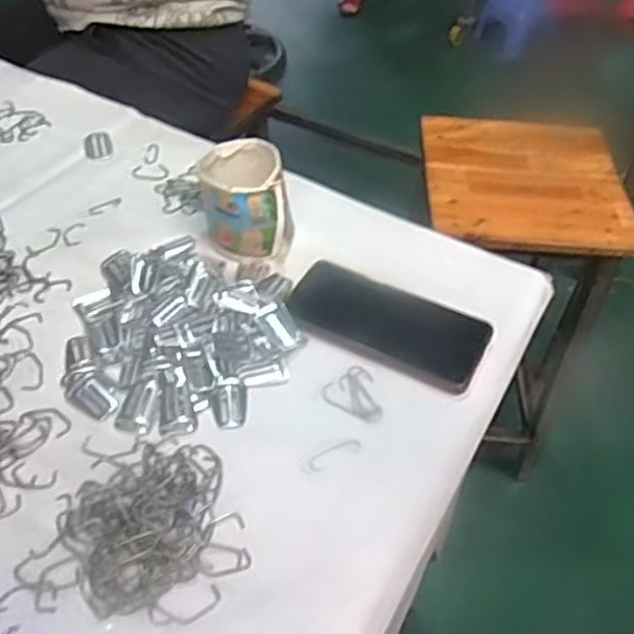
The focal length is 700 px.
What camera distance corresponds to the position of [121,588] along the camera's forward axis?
1.420ft

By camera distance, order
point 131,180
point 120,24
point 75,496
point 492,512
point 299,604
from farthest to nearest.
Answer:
point 492,512
point 120,24
point 131,180
point 75,496
point 299,604

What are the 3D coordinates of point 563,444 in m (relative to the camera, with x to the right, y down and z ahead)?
(0.498, 0.258, 1.406)

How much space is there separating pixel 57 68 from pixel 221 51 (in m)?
0.258

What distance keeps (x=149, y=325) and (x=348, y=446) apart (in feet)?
0.632

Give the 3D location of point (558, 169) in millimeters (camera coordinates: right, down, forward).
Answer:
(372, -228, 1071)

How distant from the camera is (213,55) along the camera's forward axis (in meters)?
1.011

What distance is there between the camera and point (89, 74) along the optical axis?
1043mm

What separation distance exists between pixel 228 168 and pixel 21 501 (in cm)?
34.0

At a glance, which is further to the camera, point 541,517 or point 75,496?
point 541,517

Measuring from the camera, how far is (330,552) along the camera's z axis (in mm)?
456

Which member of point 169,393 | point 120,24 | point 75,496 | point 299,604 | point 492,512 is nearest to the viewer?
point 299,604

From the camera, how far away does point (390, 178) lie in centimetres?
142.4

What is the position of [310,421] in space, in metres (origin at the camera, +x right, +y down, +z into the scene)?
(-0.005, 0.079, 0.528)

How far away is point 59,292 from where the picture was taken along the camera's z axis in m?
0.606

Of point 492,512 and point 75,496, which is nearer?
point 75,496

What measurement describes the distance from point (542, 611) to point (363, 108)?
5.894 ft

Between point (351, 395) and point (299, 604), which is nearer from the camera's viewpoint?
point (299, 604)

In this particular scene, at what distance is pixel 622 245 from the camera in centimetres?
93.2

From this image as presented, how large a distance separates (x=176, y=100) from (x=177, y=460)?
67.3cm

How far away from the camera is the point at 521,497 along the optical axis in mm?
1326

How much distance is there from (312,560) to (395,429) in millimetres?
120

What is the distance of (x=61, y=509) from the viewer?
1.545ft
